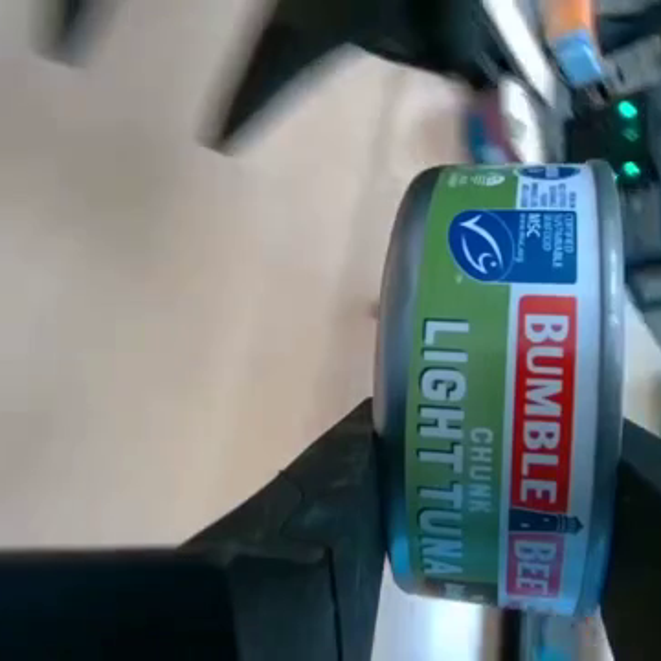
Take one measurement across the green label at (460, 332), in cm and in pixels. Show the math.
Physical span ≈ 6.5 cm
Edge pixels: (447, 594), (469, 170)
Span in pixels = sqrt((469 - 447)^2 + (594 - 170)^2) = 425 px
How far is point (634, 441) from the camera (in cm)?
8.4
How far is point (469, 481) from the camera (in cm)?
8.2
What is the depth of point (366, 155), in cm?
39.3
